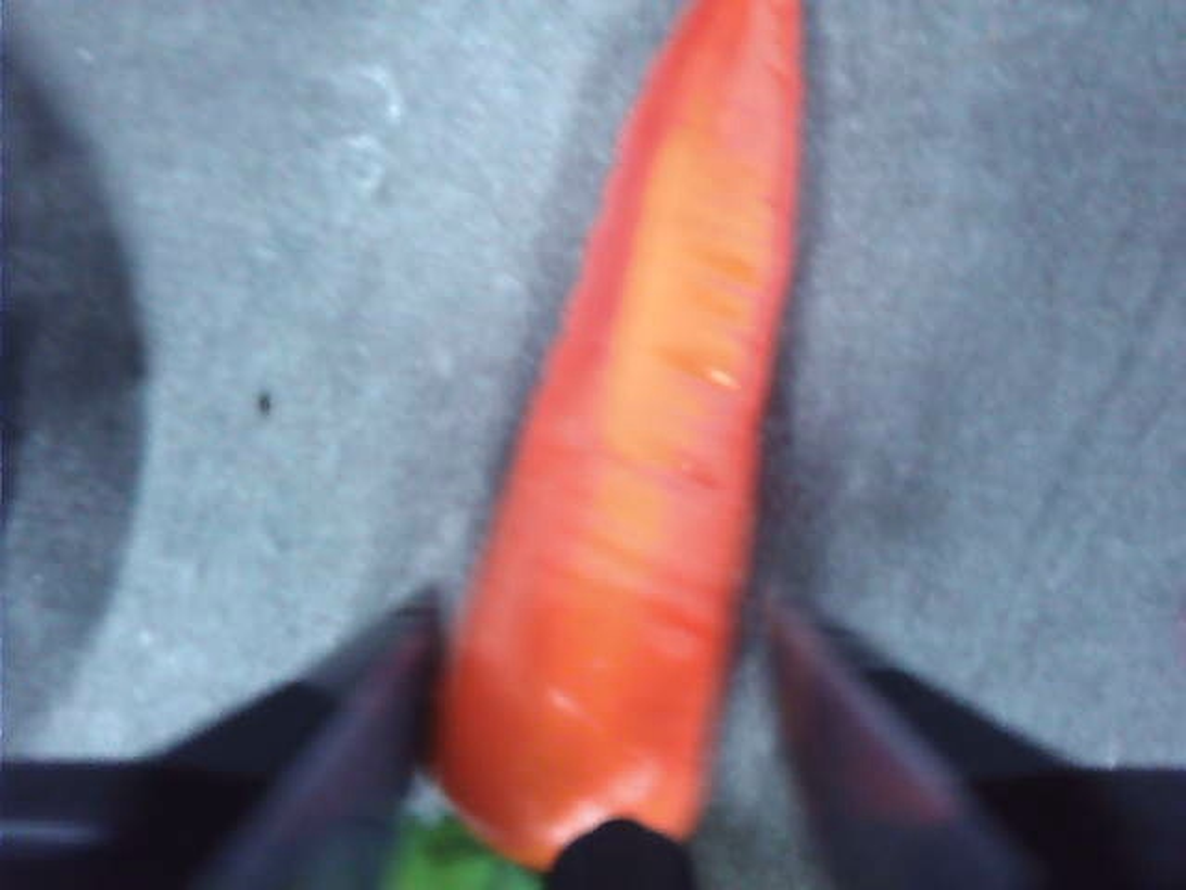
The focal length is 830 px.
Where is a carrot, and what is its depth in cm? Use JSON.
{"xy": [632, 427], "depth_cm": 11.4}
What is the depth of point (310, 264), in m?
0.151
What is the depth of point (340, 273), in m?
0.150
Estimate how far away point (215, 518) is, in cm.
15.1
